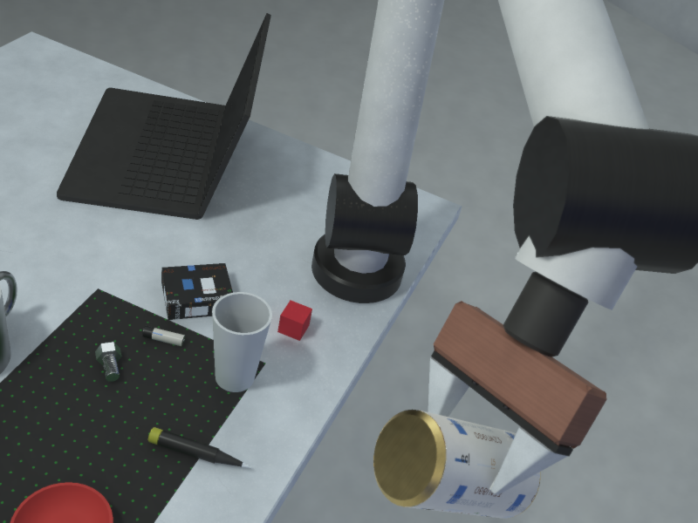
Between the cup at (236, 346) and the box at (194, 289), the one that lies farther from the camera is the box.
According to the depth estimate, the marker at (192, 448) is 89cm from the camera.
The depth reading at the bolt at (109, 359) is 96cm.
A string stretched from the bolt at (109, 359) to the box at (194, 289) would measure 15cm.
